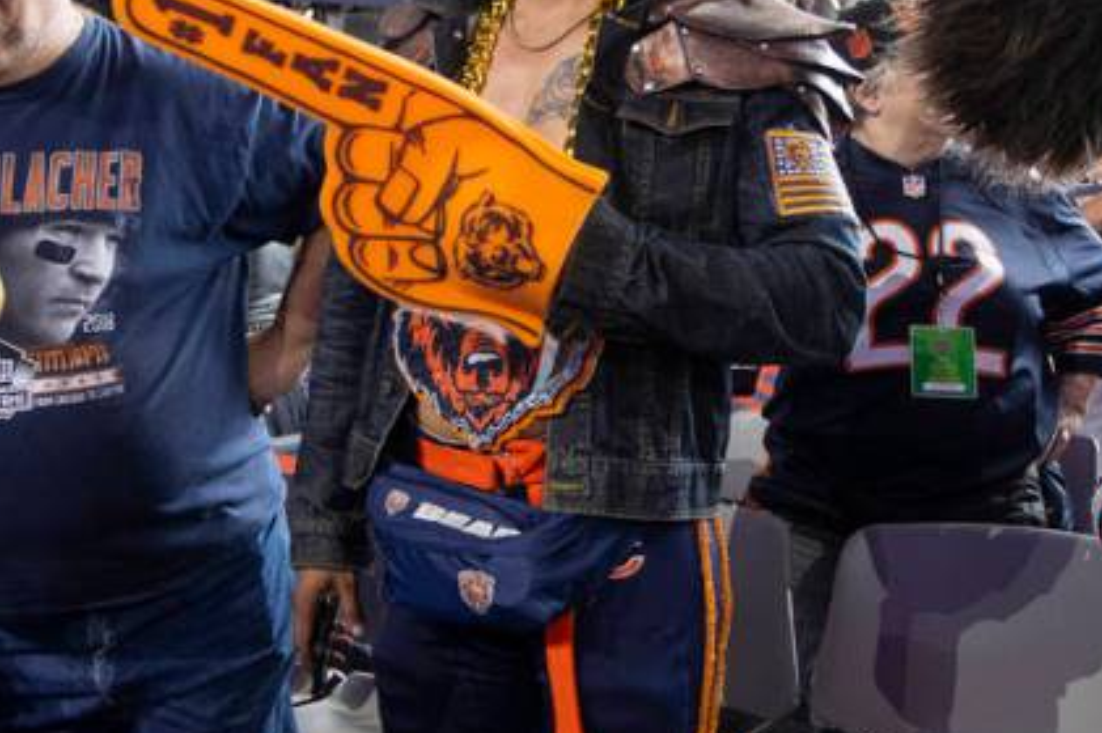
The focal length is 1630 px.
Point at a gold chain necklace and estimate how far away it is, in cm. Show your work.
Location: (503, 14)
Edge pixels: (469, 48), (616, 9)
Apparent size = √((616 − 469)² + (48 − 9)²) = 152 px
True size ≈ 19.1 cm
Depth = focal length × true size / apparent size = 1630 × 19.1 / 152 = 204.8 cm
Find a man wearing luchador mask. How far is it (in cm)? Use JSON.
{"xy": [587, 407], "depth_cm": 179.7}
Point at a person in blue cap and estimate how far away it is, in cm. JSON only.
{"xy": [51, 349], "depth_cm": 187.9}
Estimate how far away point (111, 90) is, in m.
2.02
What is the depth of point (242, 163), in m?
2.03
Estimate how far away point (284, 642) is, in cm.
205.5
